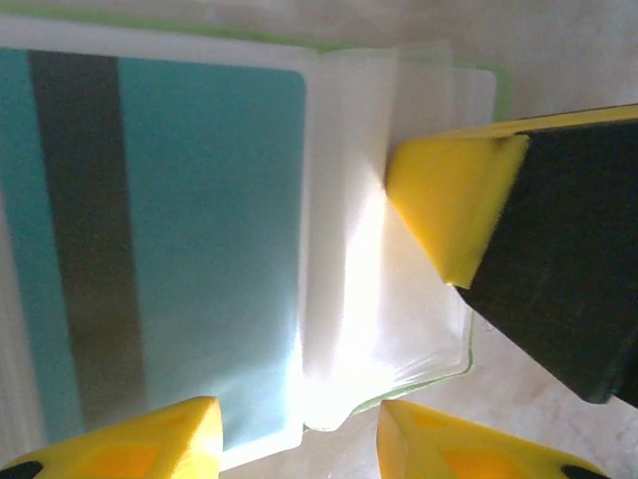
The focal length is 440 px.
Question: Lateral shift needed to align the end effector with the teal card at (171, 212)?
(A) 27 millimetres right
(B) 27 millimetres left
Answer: B

